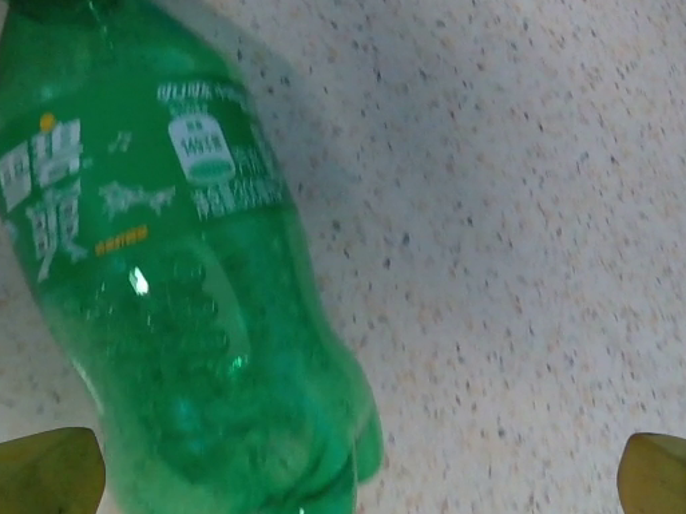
<question>Give me the range from the camera to the green bottle at 179,284. Report lengths in millimetres. Reply in plain English.</question>
<answer>97 millimetres.</answer>
<question>What is the distance between the camera and the spot at 312,12? Report lengths in millimetres. Reply in plain English.</question>
<answer>I'd estimate 187 millimetres.</answer>
<question>Given the spot at 290,352 and the spot at 623,127, return the one closer to the camera. Reply in plain English.</question>
<answer>The spot at 290,352 is closer to the camera.</answer>
<question>Answer this for the image: the spot at 293,220 closer to the camera than the spot at 112,429?</question>
<answer>no</answer>
